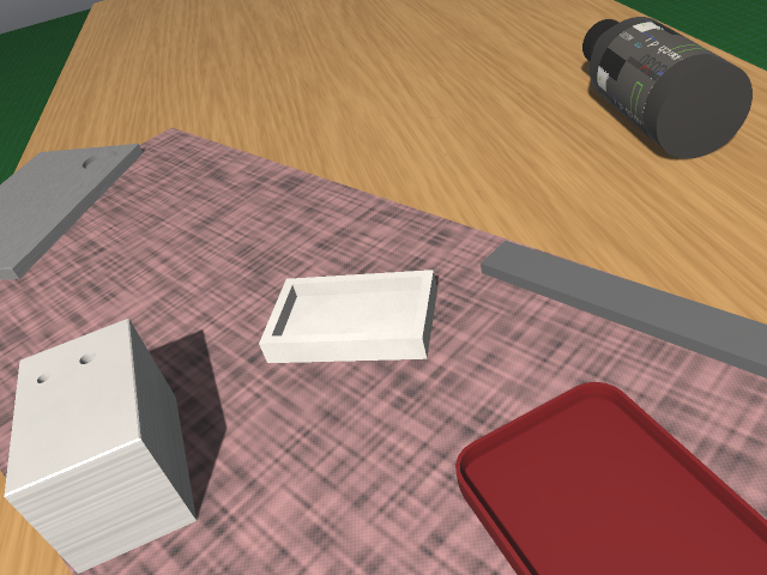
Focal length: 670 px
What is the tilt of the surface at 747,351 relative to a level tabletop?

Around 1 deg.

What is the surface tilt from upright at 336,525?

Around 90 deg.

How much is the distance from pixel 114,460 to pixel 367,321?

Around 12.7 cm.

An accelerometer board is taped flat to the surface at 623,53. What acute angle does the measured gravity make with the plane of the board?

Around 46 deg.

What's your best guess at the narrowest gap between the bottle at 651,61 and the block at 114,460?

Around 27.7 cm.

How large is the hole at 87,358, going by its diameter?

Around 0.6 cm.

